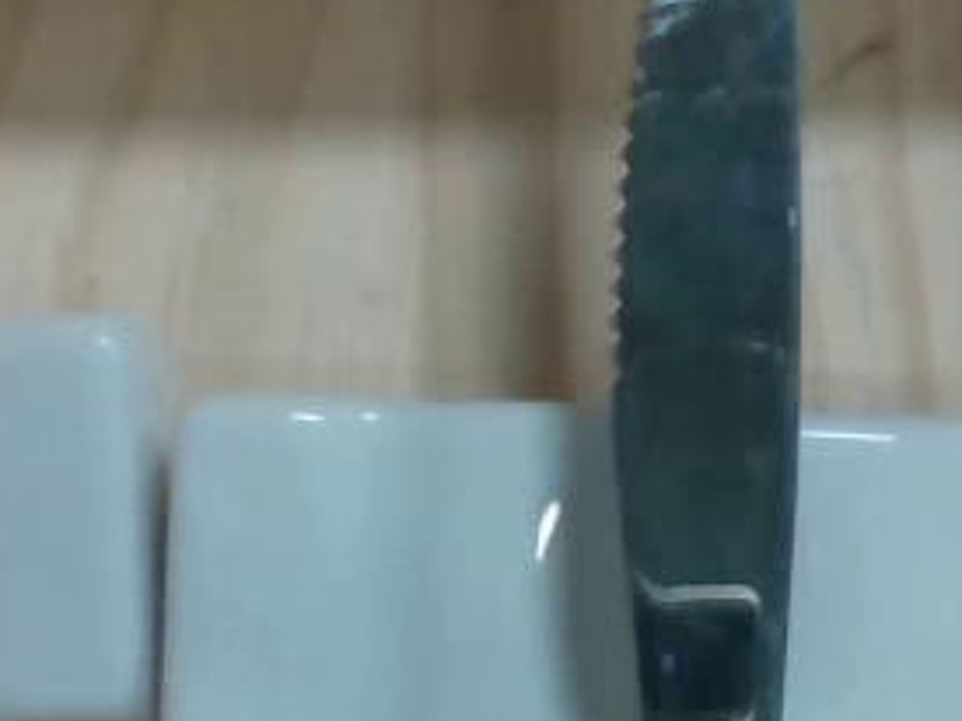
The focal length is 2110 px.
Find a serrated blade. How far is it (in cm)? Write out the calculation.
Pixel: (715, 145)
Edge pixels: (622, 370), (800, 376)
Size in pixels = √((800 − 622)² + (376 − 370)²) = 178 px
Actual size ≈ 1.5 cm
Distance from the camera = focal length × actual size ÷ size in pixels = 2110 × 1.5 ÷ 178 = 17.8 cm
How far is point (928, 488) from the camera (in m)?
0.219
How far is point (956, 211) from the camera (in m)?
0.244
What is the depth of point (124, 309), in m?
0.248
